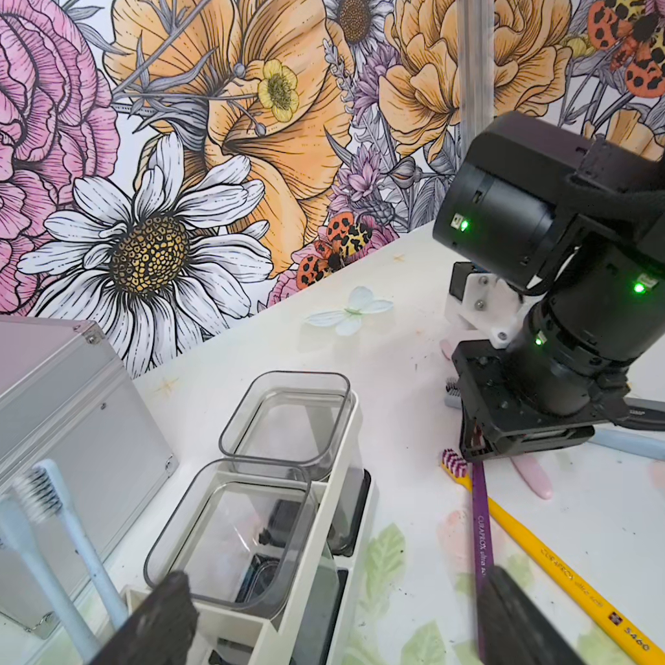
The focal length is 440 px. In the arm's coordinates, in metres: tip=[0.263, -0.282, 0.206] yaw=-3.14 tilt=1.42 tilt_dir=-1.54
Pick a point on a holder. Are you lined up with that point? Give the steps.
Holder: pixel (269, 636)
Where the gripper would land if it went straight down: below the picture
Gap right in the picture ≈ -0.049 m
Gap up in the picture ≈ 0.036 m
Picture right, in the arm's axes = (cos(yaw), sin(yaw)) = (cos(-3.14), sin(-3.14)) = (-1.000, -0.002)
Picture up, in the arm's axes = (-sin(yaw), cos(yaw)) = (0.002, -1.000)
Move = gap right × picture right + gap up × picture up = -0.049 × (-1.000, -0.002) + 0.036 × (0.002, -1.000) = (0.049, -0.036) m
New position = tip + move = (0.263, -0.282) + (0.049, -0.036) = (0.312, -0.318) m
Length of the move = √(0.049² + (-0.036)²) = 0.061 m
Lined up (within 0.02 m)? 0.061 ≥ 0.02, so no
